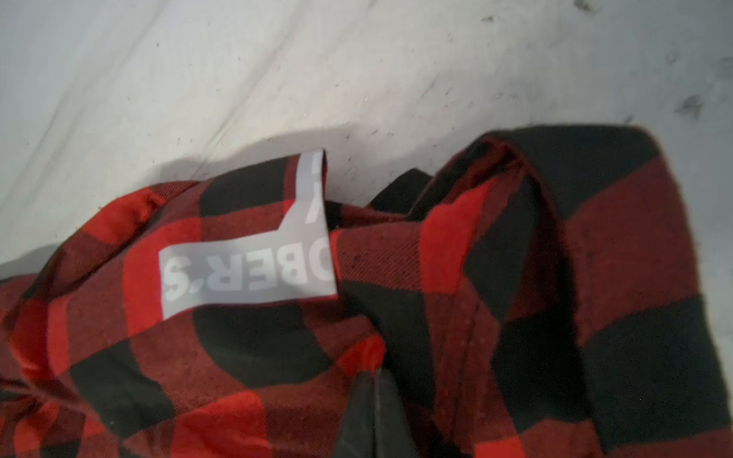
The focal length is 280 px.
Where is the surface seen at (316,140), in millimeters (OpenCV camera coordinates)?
(-27, -45, 150)

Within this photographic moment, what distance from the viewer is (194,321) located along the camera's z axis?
0.11 metres

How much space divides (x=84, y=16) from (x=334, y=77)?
0.21 metres

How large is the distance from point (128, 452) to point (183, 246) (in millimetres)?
116

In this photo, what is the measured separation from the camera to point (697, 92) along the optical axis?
0.10m

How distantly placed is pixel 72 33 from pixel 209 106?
0.15 metres

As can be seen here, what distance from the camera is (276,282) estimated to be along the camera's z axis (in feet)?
0.35

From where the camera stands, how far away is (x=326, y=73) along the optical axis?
0.486 feet

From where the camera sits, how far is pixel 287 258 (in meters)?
0.11

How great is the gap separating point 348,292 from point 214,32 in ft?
0.57

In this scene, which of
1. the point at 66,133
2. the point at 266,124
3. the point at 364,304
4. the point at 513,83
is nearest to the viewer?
the point at 364,304

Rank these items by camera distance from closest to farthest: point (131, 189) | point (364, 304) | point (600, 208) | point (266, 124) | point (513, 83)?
point (600, 208) → point (364, 304) → point (513, 83) → point (266, 124) → point (131, 189)

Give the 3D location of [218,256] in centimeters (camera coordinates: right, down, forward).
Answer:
(-6.1, 1.1, 11.4)

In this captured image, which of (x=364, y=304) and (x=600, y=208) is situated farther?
(x=364, y=304)

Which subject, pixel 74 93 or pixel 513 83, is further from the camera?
pixel 74 93

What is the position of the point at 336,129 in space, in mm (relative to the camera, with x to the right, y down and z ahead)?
(-16, -49, 146)

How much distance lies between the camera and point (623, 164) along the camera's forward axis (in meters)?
0.07

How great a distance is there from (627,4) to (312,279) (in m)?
0.16

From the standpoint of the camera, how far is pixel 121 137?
193 mm

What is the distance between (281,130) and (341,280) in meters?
0.10

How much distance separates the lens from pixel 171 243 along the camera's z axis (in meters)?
0.12

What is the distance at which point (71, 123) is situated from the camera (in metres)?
0.21

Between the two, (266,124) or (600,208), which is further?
(266,124)
